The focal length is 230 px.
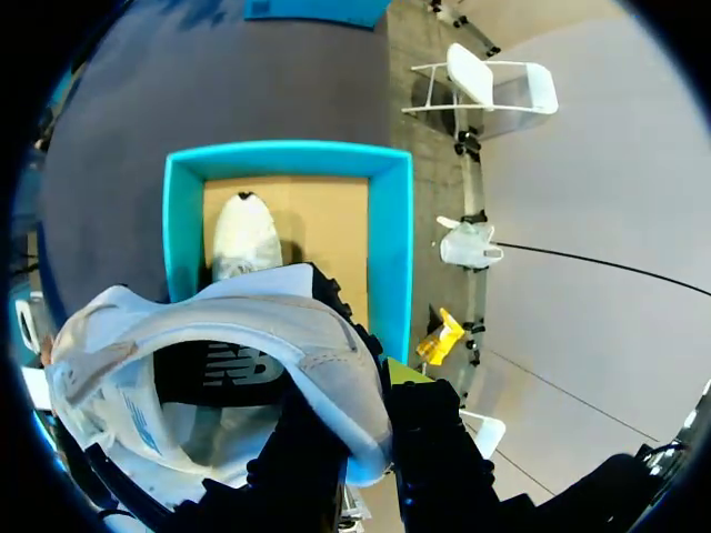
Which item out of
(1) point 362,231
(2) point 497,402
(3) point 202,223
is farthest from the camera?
(2) point 497,402

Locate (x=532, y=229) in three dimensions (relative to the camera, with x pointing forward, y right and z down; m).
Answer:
(1.086, 0.915, -0.249)

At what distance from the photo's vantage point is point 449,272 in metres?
1.520

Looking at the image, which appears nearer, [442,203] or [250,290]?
[250,290]

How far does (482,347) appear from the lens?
5.491ft

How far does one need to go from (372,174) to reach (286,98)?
21.9cm

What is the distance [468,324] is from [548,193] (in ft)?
3.621

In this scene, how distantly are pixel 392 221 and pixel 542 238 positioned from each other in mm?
1161

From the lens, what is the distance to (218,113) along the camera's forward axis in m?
0.267

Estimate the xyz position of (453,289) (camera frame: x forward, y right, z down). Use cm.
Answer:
(156.9, 57.5, 11.3)

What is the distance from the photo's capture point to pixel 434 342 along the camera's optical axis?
4.725ft

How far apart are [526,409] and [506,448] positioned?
0.477 m

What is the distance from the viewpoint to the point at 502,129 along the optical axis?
106.7cm

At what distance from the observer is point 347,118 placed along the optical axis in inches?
14.11

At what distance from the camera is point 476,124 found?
1.234 meters

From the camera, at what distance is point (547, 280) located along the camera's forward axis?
1.044m

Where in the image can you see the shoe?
(223,334)
